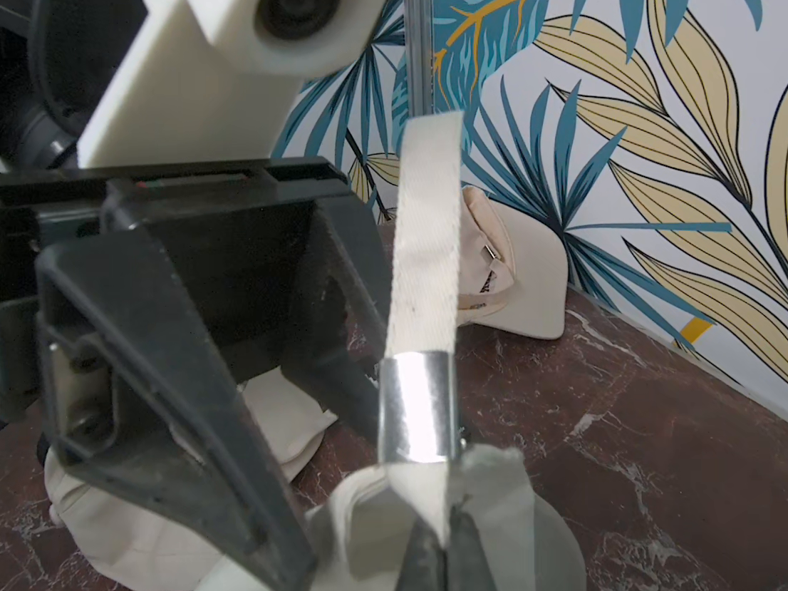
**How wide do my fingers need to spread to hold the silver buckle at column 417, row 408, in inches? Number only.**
0.6

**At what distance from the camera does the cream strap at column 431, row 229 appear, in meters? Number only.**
0.105

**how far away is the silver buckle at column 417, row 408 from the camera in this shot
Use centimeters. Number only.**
9.3

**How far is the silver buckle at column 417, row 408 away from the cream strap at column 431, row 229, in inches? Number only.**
1.4

